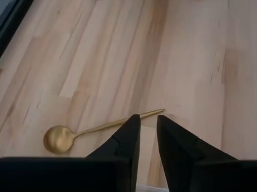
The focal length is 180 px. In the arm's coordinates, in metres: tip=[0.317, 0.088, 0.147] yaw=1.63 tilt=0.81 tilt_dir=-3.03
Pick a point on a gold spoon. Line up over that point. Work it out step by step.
Gold spoon: at (100, 127)
Going straight down, the gripper lands at: (149, 157)
Gap right in the picture ≈ -0.070 m
Gap up in the picture ≈ 0.042 m
Picture right, in the arm's axes = (cos(yaw), sin(yaw)) = (cos(1.63), sin(1.63)) = (-0.059, 0.998)
Picture up, in the arm's axes = (-sin(yaw), cos(yaw)) = (-0.998, -0.059)
Move = gap right × picture right + gap up × picture up = -0.070 × (-0.059, 0.998) + 0.042 × (-0.998, -0.059) = (-0.038, -0.072) m
Target = tip + move = (0.317, 0.088) + (-0.038, -0.072) = (0.279, 0.016) m
Distance to move = √((-0.038)² + (-0.072)²) = 0.081 m
Lined up before the move (within 0.02 m)? 0.081 ≥ 0.02, so no
